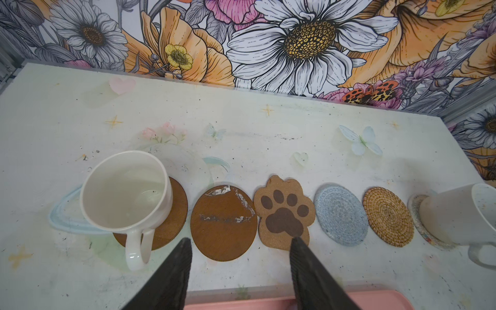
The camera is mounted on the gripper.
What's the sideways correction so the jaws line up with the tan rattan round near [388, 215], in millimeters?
right: 294 millimeters

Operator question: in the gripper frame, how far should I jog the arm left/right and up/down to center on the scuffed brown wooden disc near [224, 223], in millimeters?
left: 30 millimeters, down: 136 millimeters

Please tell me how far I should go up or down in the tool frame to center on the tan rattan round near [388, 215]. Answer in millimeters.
down: 181 millimeters

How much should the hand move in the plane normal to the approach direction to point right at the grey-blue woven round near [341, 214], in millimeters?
right: 187 millimeters, down: 163 millimeters

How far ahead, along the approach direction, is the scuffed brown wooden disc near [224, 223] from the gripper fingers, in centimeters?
around 13.7 centimeters

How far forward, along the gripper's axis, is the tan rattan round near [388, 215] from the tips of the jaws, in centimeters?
around 19.4 centimeters

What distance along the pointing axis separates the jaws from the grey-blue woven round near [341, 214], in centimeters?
around 17.9 centimeters

